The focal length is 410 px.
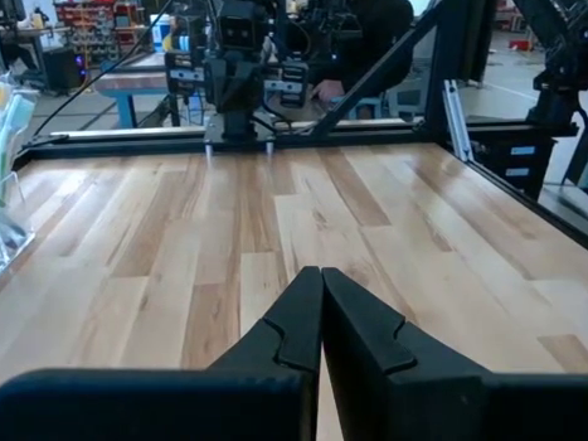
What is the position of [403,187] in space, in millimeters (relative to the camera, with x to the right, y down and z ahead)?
(134, -41, 503)

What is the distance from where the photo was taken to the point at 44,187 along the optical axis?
507mm

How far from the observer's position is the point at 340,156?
0.590 m

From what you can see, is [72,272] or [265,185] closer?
[72,272]

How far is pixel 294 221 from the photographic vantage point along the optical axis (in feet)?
1.421

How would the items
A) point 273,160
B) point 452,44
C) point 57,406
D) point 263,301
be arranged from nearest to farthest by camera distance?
1. point 57,406
2. point 263,301
3. point 273,160
4. point 452,44

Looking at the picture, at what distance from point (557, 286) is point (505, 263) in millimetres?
42

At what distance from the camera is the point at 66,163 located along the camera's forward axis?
1.887ft

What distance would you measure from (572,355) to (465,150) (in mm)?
394

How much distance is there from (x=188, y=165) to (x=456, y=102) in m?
0.450

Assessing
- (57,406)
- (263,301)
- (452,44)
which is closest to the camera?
(57,406)

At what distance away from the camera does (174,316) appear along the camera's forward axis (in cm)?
30.6

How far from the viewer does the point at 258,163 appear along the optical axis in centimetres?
57.3

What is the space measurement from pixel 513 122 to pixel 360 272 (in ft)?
2.013

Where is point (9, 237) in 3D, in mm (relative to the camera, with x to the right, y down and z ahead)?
(-286, 17, 399)

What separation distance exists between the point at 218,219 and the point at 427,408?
40.3 centimetres

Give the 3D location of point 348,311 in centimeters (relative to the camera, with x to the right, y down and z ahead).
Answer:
(1.0, 1.8, 7.9)

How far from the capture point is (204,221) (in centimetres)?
43.4

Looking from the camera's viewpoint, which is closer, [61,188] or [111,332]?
[111,332]

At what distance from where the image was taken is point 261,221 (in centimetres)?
43.3

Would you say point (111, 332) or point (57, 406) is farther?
point (111, 332)

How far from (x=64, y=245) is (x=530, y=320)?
412 millimetres

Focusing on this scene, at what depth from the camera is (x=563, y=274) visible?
35.1 centimetres
